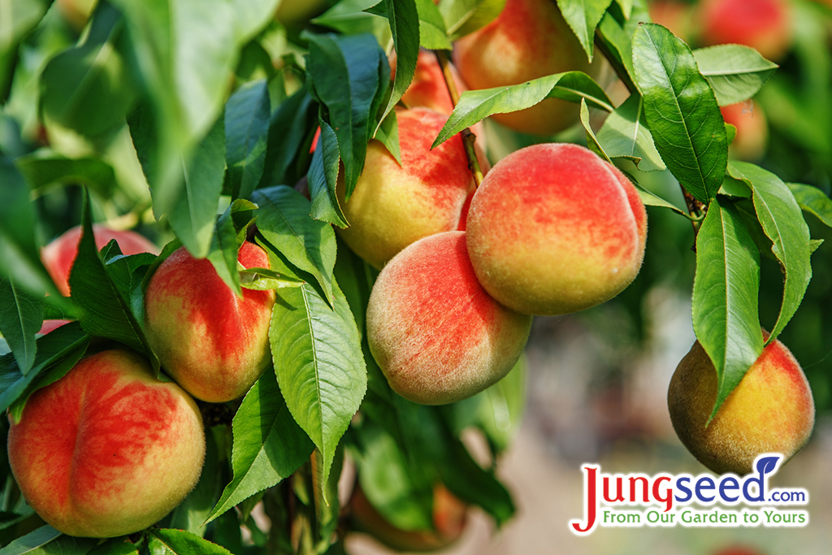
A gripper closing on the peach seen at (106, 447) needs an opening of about 7.7 cm.
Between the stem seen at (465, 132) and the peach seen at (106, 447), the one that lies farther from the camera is the stem.
